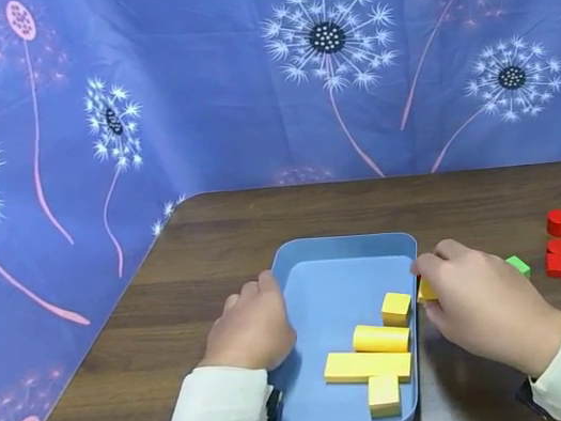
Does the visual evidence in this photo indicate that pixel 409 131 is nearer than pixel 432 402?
No

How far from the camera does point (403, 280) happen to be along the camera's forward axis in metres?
0.62

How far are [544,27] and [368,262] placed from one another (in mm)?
434

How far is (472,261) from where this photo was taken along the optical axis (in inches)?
16.32

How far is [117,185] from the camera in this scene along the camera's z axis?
0.75 metres

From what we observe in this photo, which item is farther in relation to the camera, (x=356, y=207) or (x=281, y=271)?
(x=356, y=207)

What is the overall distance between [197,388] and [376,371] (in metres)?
0.17

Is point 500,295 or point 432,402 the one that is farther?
point 432,402

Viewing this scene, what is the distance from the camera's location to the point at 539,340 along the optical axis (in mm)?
353

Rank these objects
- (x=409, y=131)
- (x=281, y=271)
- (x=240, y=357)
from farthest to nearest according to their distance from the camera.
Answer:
(x=409, y=131) > (x=281, y=271) > (x=240, y=357)

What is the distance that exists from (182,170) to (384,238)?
40.1 centimetres

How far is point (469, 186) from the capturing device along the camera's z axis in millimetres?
778

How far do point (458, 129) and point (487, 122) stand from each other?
0.159 ft

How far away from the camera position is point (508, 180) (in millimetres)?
760

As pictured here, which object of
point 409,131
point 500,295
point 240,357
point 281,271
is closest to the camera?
point 500,295

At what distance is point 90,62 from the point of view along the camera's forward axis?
705mm

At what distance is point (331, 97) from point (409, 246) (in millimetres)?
274

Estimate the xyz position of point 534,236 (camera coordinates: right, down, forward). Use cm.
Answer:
(34.5, 4.6, 63.6)

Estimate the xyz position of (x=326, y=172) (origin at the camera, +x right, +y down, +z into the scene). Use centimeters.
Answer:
(7.6, -7.1, 85.9)

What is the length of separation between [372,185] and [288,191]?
0.478ft

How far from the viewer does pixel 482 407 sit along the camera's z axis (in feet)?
1.64

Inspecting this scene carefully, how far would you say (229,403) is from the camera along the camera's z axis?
0.47 m

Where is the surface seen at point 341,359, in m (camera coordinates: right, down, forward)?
(0.068, 0.176, 0.562)
